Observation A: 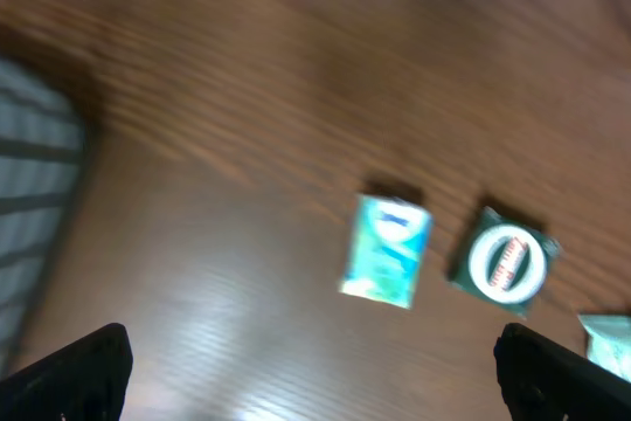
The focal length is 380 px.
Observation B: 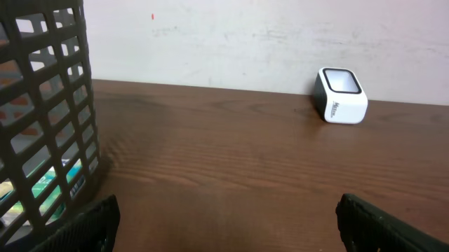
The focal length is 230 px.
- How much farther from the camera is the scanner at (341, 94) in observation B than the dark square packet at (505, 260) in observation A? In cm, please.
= 17.5
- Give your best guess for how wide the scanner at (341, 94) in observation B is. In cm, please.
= 12.0
